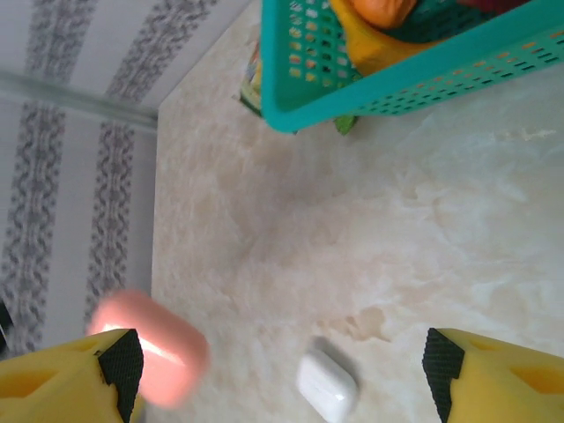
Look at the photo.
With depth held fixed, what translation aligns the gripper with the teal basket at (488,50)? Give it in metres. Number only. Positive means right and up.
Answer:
(+0.078, +0.072)
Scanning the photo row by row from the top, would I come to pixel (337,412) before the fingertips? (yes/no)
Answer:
No
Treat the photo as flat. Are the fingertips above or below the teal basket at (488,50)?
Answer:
Below
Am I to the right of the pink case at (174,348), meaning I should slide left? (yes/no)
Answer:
Yes
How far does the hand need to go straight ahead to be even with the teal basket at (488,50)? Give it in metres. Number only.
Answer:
0.075
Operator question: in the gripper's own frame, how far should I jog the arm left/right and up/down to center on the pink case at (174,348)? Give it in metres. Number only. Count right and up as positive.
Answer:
(-0.050, -0.052)
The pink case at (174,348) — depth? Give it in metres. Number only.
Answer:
0.158
